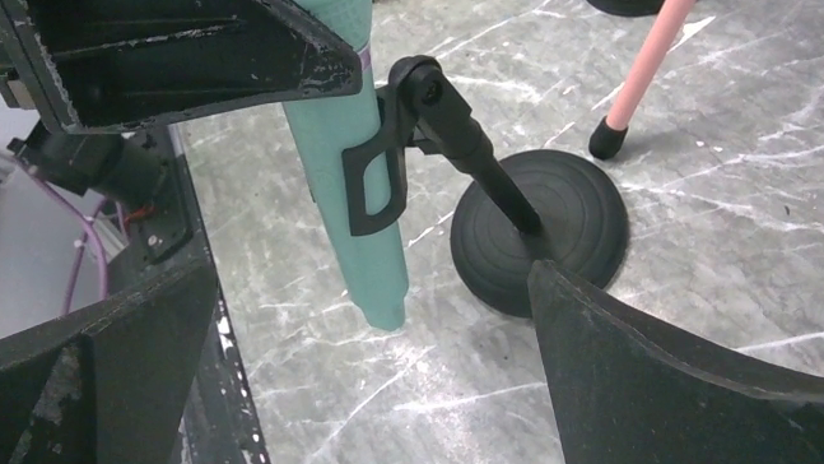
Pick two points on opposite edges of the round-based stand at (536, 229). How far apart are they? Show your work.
Real size ≈ 11.3 cm
Opposite edges: (454, 263), (619, 196)
Size in the image = √((619 − 454)² + (263 − 196)²) = 178 px
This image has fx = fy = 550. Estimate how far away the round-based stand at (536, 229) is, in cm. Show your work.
Depth = focal length × real size / size in the image = 550 × 11.3 / 178 = 34.9 cm
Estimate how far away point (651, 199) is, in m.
0.342
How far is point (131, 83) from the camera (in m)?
0.157
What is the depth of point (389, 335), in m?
0.391
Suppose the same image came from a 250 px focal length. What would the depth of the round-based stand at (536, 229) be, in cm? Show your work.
Depth = focal length × real size / size in the image = 250 × 11.3 / 178 = 15.9 cm
